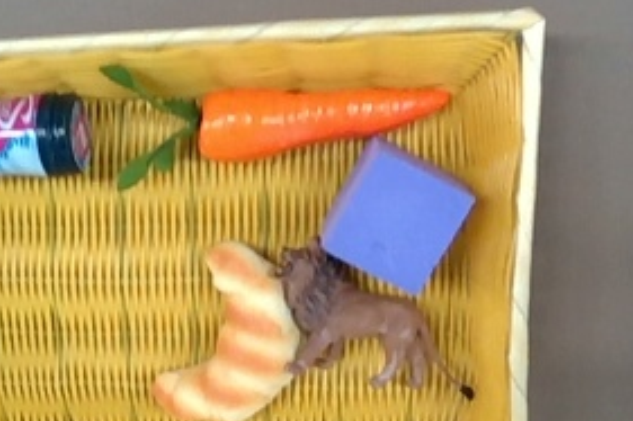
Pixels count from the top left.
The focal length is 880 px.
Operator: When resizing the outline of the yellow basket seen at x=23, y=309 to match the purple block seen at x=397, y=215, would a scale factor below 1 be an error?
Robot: no
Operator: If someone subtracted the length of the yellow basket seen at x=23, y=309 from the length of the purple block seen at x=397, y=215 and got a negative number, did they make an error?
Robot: no
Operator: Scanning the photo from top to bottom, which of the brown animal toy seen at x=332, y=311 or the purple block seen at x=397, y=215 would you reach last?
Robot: the brown animal toy
